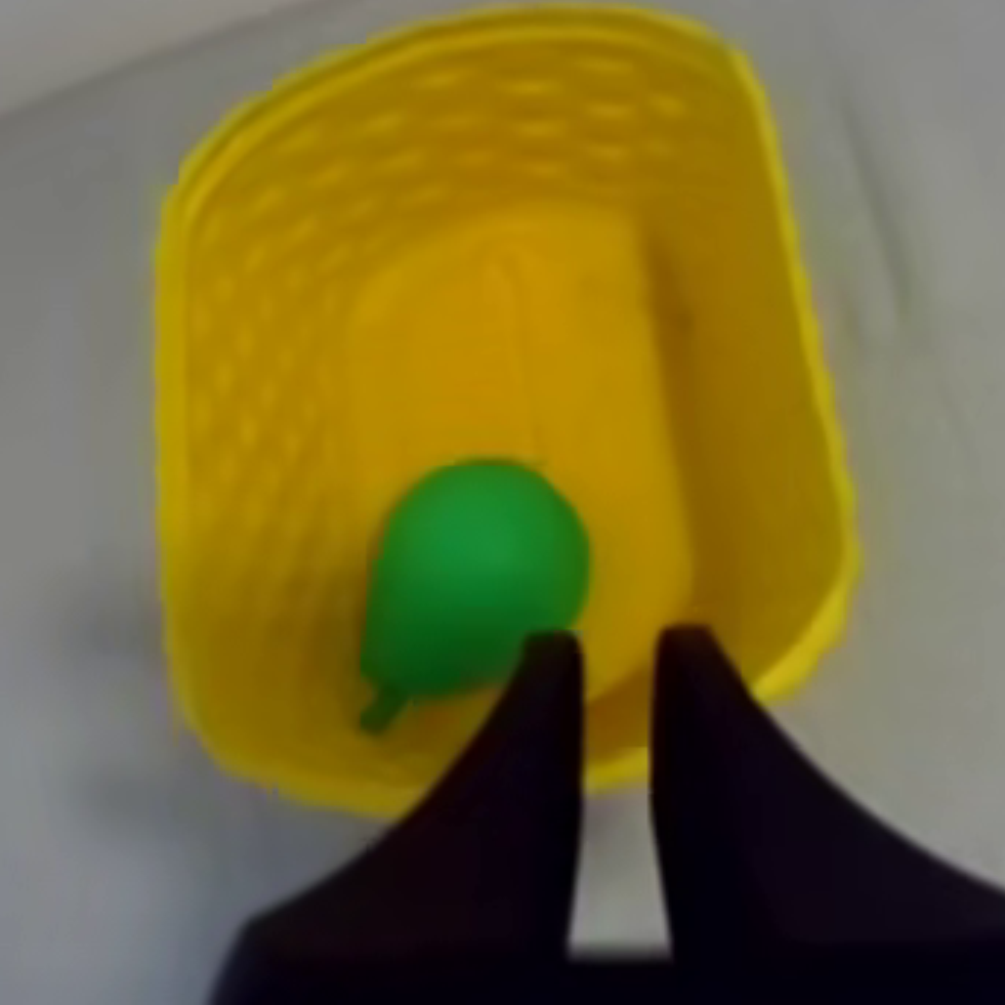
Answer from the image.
true width of the pear seen at column 476, row 575 (inches) = 2.8
real distance the yellow basket seen at column 789, row 285 to the pear seen at column 476, row 575 (inches) = 5.4
depth of the pear seen at column 476, row 575 (inches) = 14.0
distance from camera to the yellow basket seen at column 789, row 285 (inches) = 11.5
